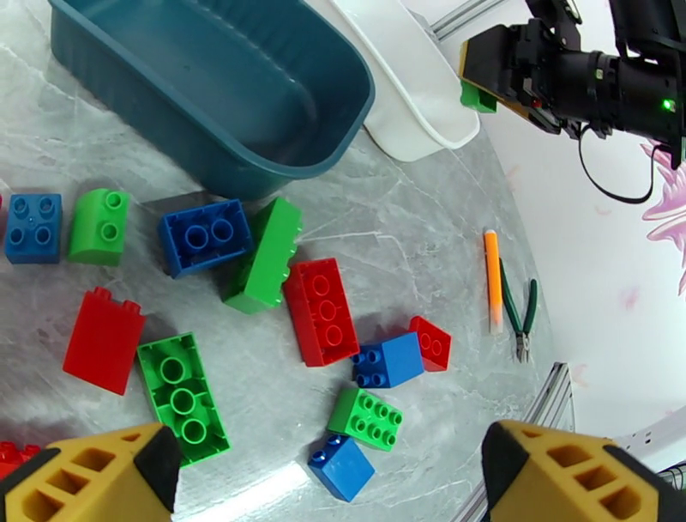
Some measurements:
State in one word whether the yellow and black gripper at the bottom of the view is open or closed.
Open
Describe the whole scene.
Red, green and blue toy bricks are scattered over a grey marble-patterned table, near plastic containers. An orange pen-like object and green-handled pliers lie off to the right. Another black robot arm reaches in from the upper right.
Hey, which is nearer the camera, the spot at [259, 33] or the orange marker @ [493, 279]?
The spot at [259, 33].
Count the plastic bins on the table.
Two bins
